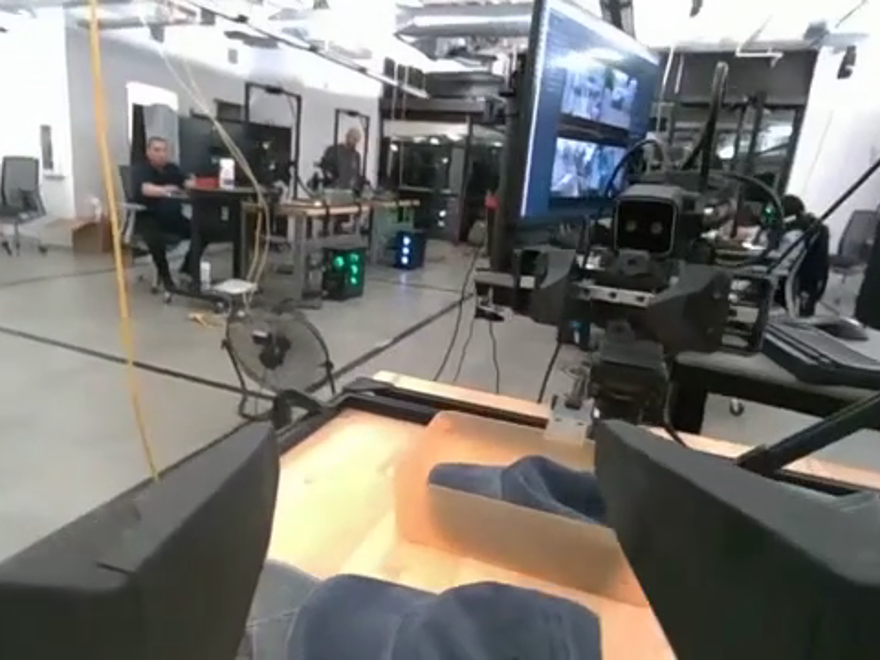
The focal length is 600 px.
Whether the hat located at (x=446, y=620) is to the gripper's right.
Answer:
yep
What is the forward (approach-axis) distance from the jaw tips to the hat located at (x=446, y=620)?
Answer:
0.200 metres
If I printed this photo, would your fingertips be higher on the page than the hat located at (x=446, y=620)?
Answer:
yep
